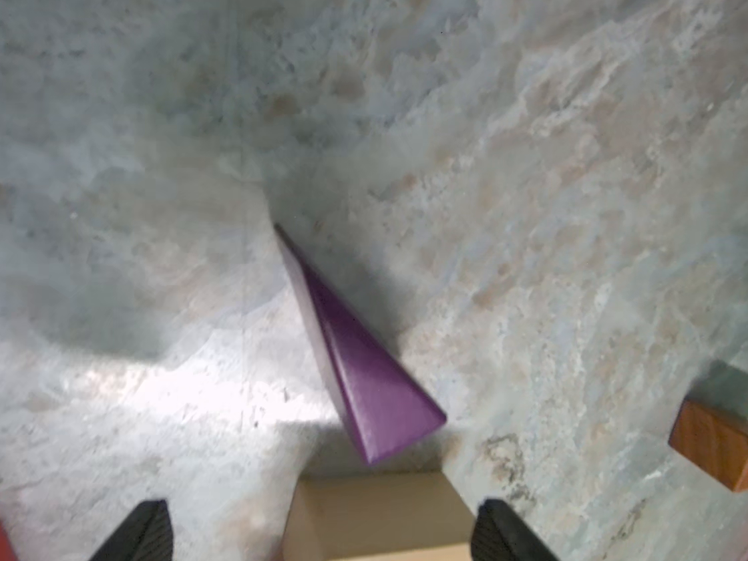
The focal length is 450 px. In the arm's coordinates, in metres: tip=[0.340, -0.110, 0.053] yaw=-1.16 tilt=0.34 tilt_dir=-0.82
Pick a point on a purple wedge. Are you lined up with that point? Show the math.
Purple wedge: pixel (368, 391)
Going straight down, the gripper lands at: (272, 395)
Error right in the image: about 0.017 m
Error up in the image: about 0.017 m
Image right, in the arm's axes = (cos(yaw), sin(yaw)) = (cos(-1.16), sin(-1.16)) = (0.399, -0.917)
Image up, in the arm's axes = (-sin(yaw), cos(yaw)) = (0.917, 0.399)
Move = error right * image right + error up * image up = 0.017 * (0.399, -0.917) + 0.017 * (0.917, 0.399) = (0.022, -0.009) m
Target = tip + move = (0.340, -0.110) + (0.022, -0.009) = (0.362, -0.119) m
Length of the move = sqrt(0.022^2 + (-0.009)^2) = 0.024 m
Lined up (within 0.02 m)? 0.024 >= 0.02, so no
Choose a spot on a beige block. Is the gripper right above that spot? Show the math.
Beige block: pixel (379, 551)
Going straight down, the gripper lands at: (272, 395)
Error right in the image: about 0.024 m
Error up in the image: about -0.038 m
Image right, in the arm's axes = (cos(yaw), sin(yaw)) = (cos(-1.16), sin(-1.16)) = (0.399, -0.917)
Image up, in the arm's axes = (-sin(yaw), cos(yaw)) = (0.917, 0.399)
Move = error right * image right + error up * image up = 0.024 * (0.399, -0.917) + (-0.038) * (0.917, 0.399) = (-0.025, -0.037) m
Target = tip + move = (0.340, -0.110) + (-0.025, -0.037) = (0.315, -0.147) m
Length of the move = sqrt((-0.025)^2 + (-0.037)^2) = 0.045 m
Lined up (within 0.02 m)? 0.045 >= 0.02, so no
